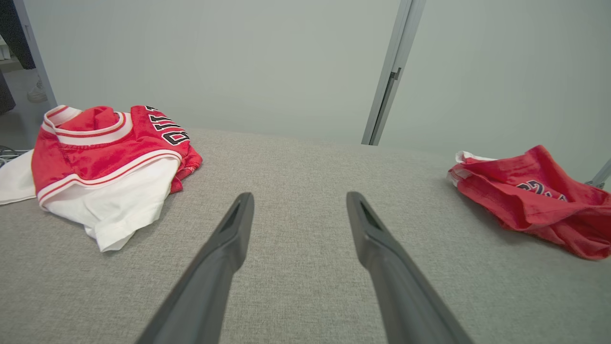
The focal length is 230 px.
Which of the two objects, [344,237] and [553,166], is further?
[553,166]

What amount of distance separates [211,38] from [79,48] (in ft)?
1.23

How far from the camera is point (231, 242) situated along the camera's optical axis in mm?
76

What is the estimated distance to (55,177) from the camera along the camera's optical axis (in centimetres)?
23.4

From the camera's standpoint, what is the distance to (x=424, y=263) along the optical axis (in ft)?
0.77

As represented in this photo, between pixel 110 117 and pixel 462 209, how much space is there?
0.49 m

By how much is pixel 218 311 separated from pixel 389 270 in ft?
0.17

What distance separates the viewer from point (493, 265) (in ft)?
0.79

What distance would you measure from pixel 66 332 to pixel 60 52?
0.85m

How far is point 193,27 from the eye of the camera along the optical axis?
61.7 centimetres

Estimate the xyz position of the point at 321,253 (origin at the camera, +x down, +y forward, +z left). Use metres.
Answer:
(0.070, 0.228, -0.016)

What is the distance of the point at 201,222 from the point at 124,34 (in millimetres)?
696

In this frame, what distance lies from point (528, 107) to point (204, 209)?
1064mm

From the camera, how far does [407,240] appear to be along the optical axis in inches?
10.11

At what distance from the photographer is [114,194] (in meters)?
0.23

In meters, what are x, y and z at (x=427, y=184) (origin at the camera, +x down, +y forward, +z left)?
(0.005, 0.364, -0.191)

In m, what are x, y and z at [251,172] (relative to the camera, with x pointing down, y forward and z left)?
(-0.013, 0.333, 0.076)

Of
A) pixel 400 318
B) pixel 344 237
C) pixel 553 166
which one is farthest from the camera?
pixel 553 166

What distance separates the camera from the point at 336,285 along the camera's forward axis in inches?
8.00

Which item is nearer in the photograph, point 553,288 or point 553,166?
point 553,288

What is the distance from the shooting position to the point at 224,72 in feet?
2.25

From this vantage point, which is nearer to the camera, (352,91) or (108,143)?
(108,143)

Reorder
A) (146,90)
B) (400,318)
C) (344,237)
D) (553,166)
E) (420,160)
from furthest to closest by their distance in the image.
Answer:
1. (146,90)
2. (420,160)
3. (553,166)
4. (344,237)
5. (400,318)
